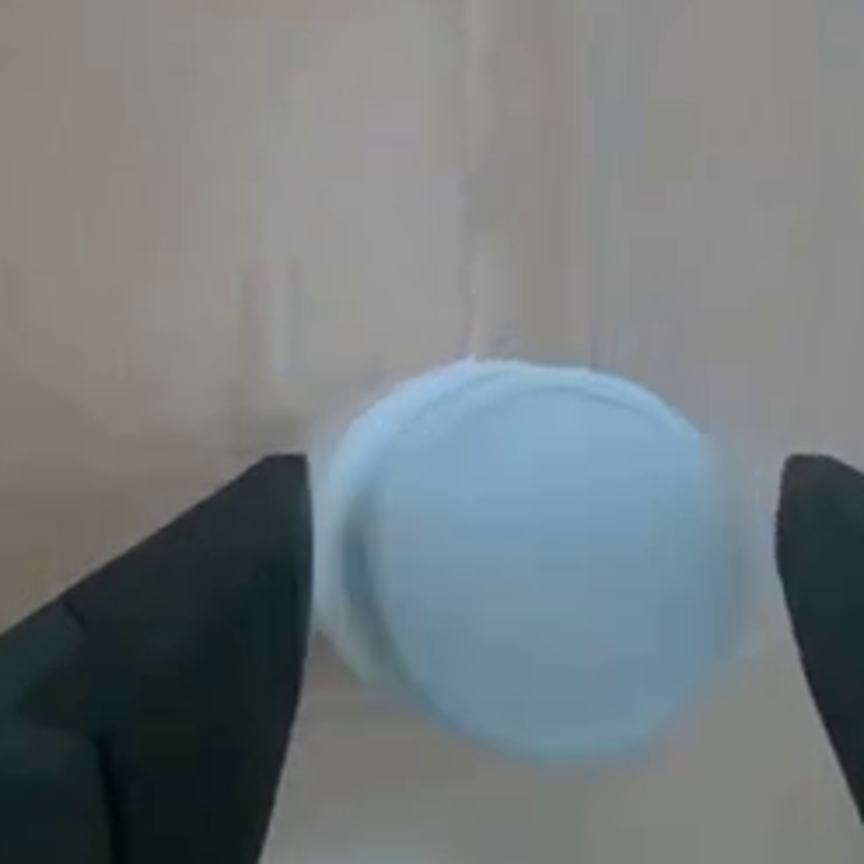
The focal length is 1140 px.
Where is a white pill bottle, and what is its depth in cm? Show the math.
Pixel: (526, 557)
Opposite edges: (529, 365), (529, 757)
Apparent size = 757 - 365 = 392 px
Real size ≈ 3.5 cm
Depth = focal length × real size / apparent size = 1140 × 3.5 / 392 = 10.2 cm
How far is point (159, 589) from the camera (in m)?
0.077
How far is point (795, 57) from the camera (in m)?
0.189
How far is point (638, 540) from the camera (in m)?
0.103
